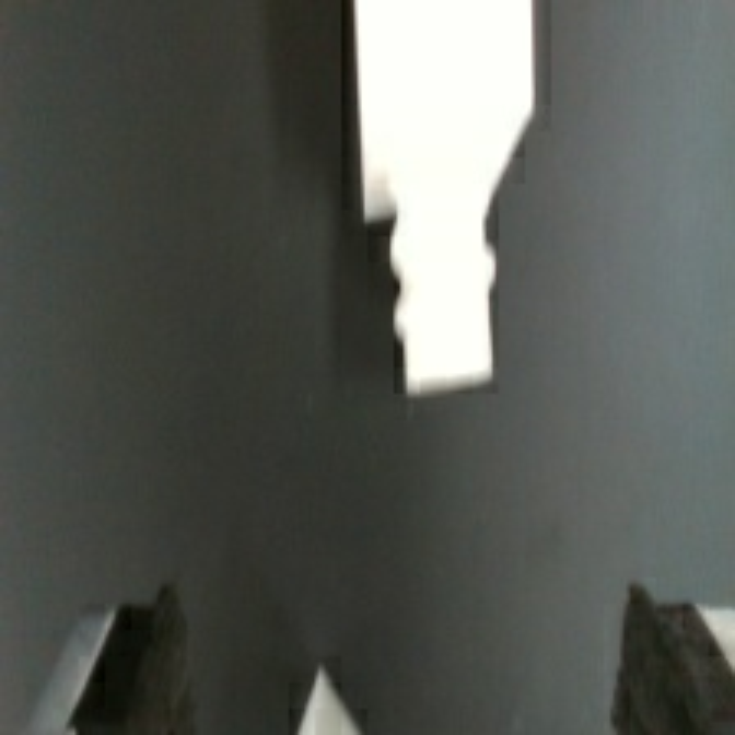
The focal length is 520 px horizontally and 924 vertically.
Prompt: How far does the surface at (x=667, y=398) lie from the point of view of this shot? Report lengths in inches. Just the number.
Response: 5.9

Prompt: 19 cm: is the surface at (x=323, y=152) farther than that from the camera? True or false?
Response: false

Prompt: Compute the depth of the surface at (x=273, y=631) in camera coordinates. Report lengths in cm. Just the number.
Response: 15.2

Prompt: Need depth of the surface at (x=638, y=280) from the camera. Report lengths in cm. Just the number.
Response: 14.7

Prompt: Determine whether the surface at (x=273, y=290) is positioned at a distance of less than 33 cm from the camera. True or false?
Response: true

